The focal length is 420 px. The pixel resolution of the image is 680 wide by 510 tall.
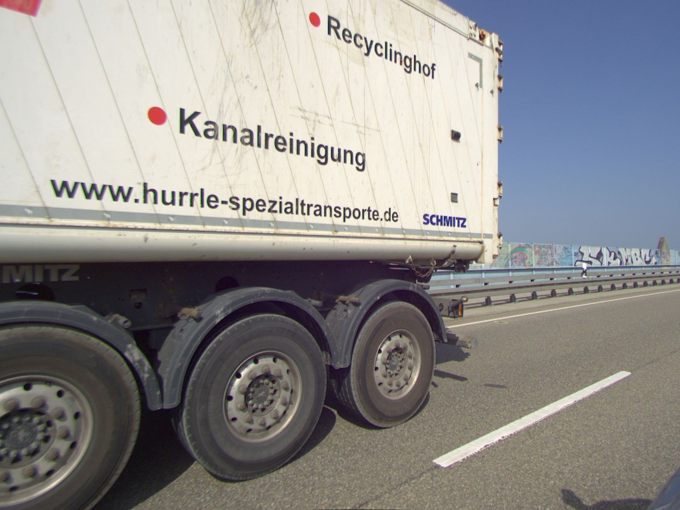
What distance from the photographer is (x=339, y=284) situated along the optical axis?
376 centimetres

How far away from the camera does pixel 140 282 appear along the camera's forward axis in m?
3.07

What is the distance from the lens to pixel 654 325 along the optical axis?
8.60 meters

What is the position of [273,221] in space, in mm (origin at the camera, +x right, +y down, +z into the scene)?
(-499, -246, 3203)

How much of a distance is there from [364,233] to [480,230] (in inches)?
56.1

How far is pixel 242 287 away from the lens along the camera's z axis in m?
4.75

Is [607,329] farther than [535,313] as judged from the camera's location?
No

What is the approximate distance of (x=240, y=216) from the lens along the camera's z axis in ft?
8.76

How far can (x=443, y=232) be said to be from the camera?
393 cm

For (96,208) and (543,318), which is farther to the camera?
(543,318)

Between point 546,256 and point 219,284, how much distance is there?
19.5 meters

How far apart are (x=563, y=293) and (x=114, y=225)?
640 inches

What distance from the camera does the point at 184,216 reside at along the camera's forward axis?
2931mm

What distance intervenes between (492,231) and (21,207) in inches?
158

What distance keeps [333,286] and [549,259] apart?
1878 cm

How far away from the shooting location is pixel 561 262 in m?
20.5

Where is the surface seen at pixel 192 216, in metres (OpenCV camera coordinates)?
(-0.84, -0.21, 2.44)

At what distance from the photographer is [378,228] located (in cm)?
333

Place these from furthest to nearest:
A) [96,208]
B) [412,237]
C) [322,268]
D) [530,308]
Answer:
[530,308], [412,237], [322,268], [96,208]

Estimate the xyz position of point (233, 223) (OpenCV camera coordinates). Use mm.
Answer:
(-663, -189, 2668)

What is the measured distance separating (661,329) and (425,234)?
7046mm

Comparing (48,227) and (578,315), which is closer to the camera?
(48,227)

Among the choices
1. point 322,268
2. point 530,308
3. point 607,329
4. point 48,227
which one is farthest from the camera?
point 530,308
